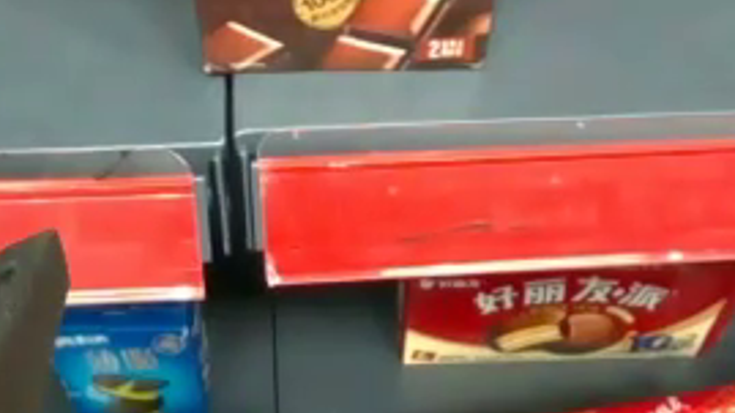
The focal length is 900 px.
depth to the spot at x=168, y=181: 0.282m
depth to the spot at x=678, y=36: 0.336m
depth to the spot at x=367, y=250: 0.305m
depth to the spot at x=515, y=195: 0.305m
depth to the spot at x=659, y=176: 0.311m
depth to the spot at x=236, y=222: 0.296m
